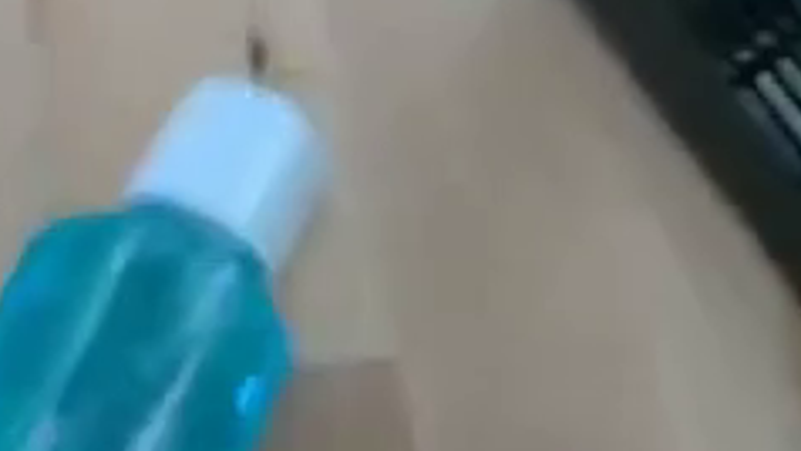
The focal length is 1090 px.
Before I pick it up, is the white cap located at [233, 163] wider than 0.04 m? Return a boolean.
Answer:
false
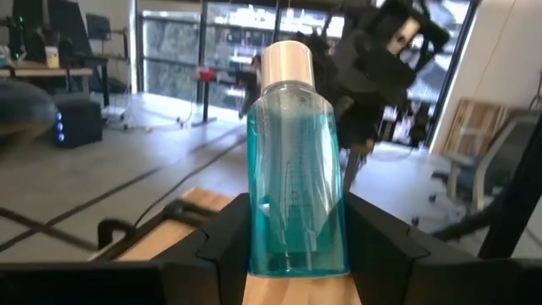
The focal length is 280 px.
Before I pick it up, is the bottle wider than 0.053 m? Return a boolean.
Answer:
false
